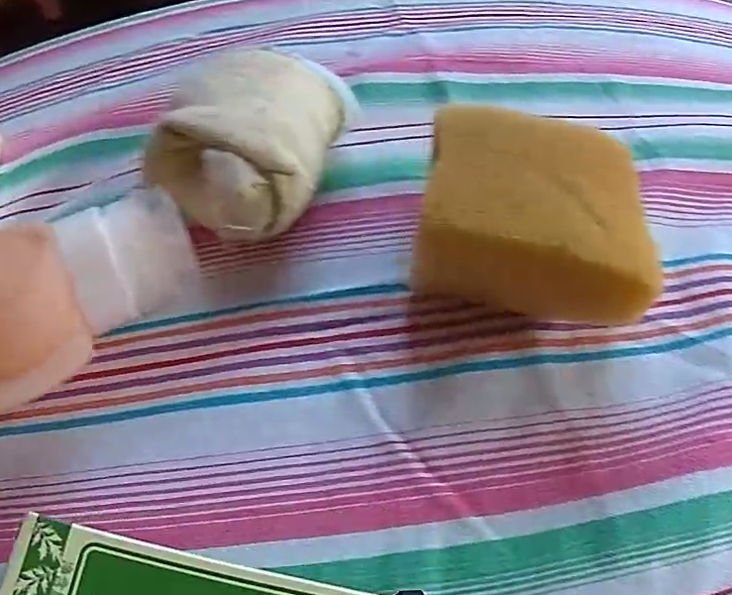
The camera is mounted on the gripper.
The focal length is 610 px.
The estimated depth of the spot at pixel (284, 92) from the camera is 0.183 m.
From the lens, the spot at pixel (627, 350) is about 0.169 m away.
The camera sees the spot at pixel (338, 493) at a depth of 0.141 m.
From the viewpoint of this photo, the spot at pixel (122, 389) is 0.159 m away.
